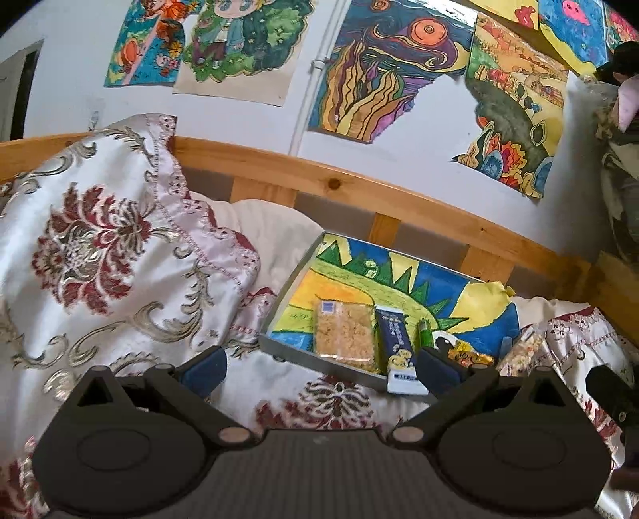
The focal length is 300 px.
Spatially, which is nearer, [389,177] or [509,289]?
[509,289]

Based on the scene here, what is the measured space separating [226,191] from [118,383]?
19.07 inches

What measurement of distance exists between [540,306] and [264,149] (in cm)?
61.2

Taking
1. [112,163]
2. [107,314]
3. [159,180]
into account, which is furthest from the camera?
[159,180]

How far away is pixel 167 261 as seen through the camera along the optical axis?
0.340m

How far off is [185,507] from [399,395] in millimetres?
320

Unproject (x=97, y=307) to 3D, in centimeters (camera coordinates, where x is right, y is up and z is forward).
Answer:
(-24.0, -3.2, 25.0)

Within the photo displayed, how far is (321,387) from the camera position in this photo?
306 mm

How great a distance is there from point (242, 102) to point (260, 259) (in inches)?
12.92

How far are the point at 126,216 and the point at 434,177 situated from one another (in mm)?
529

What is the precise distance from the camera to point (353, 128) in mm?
505

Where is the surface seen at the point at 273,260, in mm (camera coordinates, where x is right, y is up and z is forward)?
(-75, 26, 456)

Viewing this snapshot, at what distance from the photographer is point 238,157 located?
48.3 centimetres

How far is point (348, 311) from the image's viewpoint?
0.390 meters

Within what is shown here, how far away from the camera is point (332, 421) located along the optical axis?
0.874 ft

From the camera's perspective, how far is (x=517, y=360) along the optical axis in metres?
0.299

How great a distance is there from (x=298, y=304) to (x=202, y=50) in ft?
1.835

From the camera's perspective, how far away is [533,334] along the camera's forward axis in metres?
0.321

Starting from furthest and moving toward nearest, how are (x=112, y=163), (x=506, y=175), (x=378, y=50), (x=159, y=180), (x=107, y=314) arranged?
(x=506, y=175)
(x=378, y=50)
(x=159, y=180)
(x=112, y=163)
(x=107, y=314)

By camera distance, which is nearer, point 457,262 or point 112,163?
point 112,163

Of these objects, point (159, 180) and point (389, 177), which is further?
point (389, 177)

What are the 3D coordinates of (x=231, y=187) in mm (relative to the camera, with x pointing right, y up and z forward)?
(-164, 163, 504)

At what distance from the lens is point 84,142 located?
27.2 centimetres
